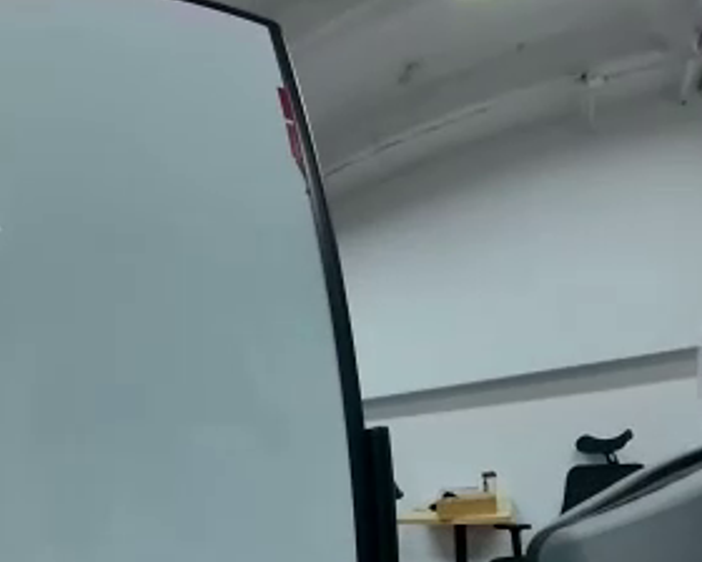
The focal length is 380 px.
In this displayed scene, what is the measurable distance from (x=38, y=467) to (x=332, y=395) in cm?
24.3

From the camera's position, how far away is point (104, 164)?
28.5cm

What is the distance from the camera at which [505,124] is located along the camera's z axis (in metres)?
2.92

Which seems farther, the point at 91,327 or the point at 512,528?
the point at 512,528

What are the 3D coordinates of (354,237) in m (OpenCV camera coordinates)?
(0.032, -0.345, 3.203)

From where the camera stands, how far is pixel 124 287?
24.9cm

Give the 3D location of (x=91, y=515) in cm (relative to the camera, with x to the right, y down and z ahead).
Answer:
(-15.6, 13.9, 16.3)

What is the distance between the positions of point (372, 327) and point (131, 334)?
107.17 inches

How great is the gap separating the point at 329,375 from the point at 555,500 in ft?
8.17

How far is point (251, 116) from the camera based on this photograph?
16.73 inches

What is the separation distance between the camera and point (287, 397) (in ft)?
0.97

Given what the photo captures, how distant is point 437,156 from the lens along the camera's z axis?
10.298ft

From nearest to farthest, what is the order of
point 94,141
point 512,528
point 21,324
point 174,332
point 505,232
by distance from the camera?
point 21,324, point 174,332, point 94,141, point 512,528, point 505,232

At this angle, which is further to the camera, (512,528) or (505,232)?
(505,232)

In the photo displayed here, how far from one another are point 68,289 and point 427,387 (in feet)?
8.59

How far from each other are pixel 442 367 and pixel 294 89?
2395 mm

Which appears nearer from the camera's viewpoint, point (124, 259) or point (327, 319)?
point (124, 259)

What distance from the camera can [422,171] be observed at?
3156 millimetres

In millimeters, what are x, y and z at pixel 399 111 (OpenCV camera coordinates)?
(386, -1221, 2941)

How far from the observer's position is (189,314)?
0.27 meters

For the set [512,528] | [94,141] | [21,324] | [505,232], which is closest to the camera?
[21,324]

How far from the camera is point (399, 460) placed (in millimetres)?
2522

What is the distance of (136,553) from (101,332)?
6.22 inches
